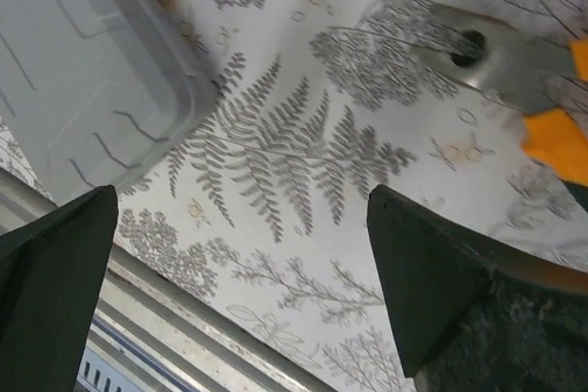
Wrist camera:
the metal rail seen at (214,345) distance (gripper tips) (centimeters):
18
